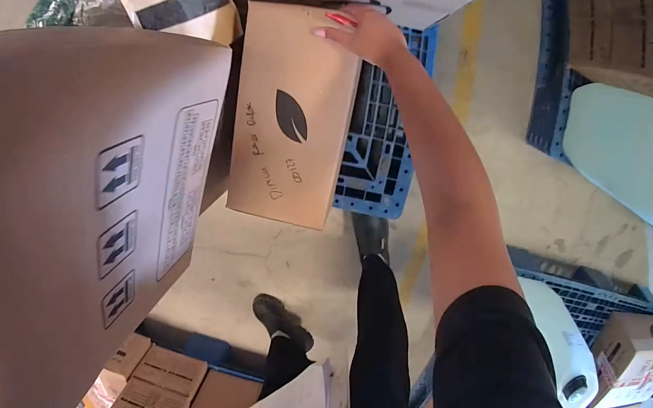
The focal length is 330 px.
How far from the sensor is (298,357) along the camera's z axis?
100.1 centimetres

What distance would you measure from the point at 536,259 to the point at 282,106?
0.94 metres

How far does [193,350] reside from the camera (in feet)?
3.99

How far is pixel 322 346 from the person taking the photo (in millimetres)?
1107

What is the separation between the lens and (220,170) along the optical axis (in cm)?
65.2

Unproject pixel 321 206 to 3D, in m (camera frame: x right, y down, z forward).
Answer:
(-0.009, 0.004, 0.560)

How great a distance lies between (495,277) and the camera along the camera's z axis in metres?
0.23

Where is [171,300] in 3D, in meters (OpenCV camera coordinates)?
(-0.640, 0.401, 1.230)

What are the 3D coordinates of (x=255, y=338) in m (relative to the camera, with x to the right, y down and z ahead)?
(-0.278, 0.550, 1.257)

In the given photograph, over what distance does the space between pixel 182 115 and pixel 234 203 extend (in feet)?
1.08

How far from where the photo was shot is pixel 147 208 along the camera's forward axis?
0.25 meters

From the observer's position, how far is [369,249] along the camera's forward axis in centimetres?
97.5

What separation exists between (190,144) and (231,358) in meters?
1.18

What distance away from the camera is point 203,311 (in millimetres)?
1233

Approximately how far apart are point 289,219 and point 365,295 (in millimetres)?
350

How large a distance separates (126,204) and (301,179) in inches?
13.84

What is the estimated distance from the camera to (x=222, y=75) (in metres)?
0.31
